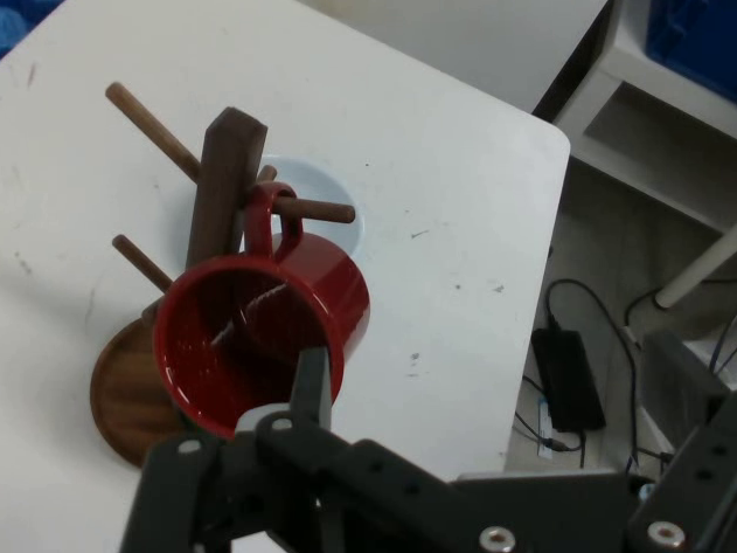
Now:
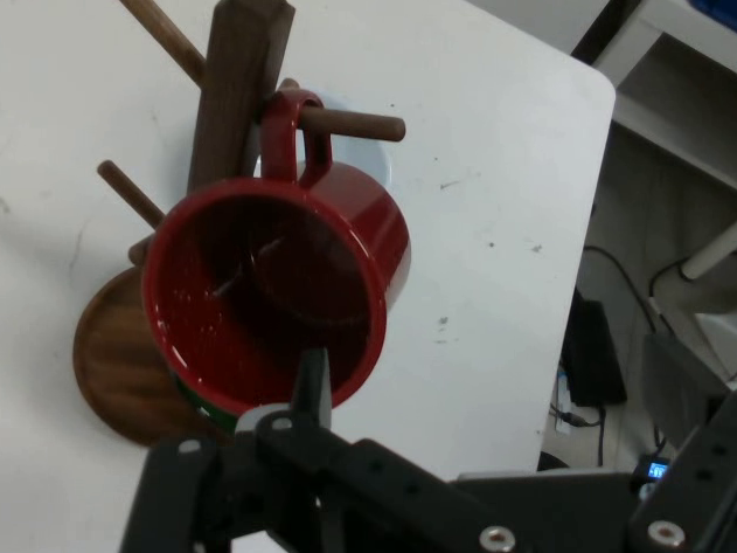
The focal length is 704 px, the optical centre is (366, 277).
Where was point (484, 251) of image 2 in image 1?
[451, 293]
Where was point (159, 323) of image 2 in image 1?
[166, 369]
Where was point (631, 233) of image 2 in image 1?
[606, 265]
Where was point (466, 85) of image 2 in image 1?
[433, 144]
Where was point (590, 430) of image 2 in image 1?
[571, 455]
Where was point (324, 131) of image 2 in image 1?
[293, 215]
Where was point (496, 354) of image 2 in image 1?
[463, 385]
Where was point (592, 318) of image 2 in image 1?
[571, 347]
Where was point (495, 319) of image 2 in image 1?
[462, 354]
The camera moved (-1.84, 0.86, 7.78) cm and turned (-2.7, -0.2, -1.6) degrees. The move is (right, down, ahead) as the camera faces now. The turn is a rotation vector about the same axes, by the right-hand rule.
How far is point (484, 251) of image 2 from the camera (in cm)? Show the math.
In image 1: (451, 293)
Lens distortion: small
Corrected for the turn = (451, 293) rotated by (2.7, 0.2, 1.6) degrees = (453, 262)
Parallax in x = 453 - 484 = -31 px
Pixels from centre = 453 - 366 = 87 px
Depth = (focal length × move right - pixels from centre × move ahead) / parallax = (704 × (-1.84) - 87 × 7.78) / (-31) = (-1295.36 - 676.86) / (-31) = -1972.22 / (-31) = 63.6 cm
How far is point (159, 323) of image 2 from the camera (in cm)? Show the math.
In image 1: (166, 369)
Lens distortion: small
Corrected for the turn = (166, 369) rotated by (2.7, 0.2, 1.6) degrees = (168, 330)
Parallax in x = 168 - 159 = 9 px, too small to triangulate
Depth ≈ 28.4 cm
